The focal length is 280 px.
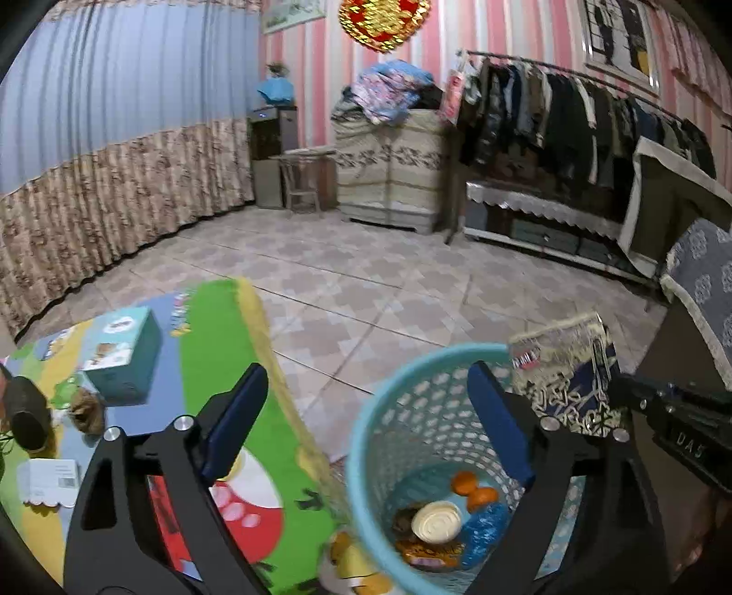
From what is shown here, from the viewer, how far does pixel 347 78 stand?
2012mm

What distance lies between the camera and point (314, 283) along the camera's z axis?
138.9 cm

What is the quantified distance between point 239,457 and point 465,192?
2067 millimetres

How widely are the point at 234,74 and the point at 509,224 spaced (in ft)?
9.482

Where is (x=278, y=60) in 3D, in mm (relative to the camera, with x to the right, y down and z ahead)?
(-910, -2412, 2113)

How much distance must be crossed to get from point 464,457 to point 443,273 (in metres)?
1.208

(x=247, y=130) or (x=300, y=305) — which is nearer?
(x=300, y=305)

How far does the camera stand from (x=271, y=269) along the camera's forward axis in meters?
1.521

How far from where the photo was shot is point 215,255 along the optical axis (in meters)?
1.710

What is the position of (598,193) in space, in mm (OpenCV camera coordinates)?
(1535, -644, 1307)

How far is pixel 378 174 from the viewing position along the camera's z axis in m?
1.863

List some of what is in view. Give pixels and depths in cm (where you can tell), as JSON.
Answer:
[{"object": "blue basket", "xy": [366, 426], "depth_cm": 19.3}, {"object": "teal tissue box", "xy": [121, 362]}, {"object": "paper slip", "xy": [48, 476]}, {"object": "oranges", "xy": [474, 490], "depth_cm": 31.5}, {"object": "round cream tub", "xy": [437, 521], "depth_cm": 24.8}, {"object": "brown crumpled scrap", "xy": [87, 408]}]

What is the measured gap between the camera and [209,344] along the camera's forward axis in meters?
0.292

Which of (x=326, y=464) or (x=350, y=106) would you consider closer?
(x=326, y=464)

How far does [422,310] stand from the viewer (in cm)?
119.2

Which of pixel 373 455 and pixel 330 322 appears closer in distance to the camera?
pixel 373 455

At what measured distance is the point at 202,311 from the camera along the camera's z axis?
0.345 metres

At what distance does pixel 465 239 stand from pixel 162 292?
2.011 m
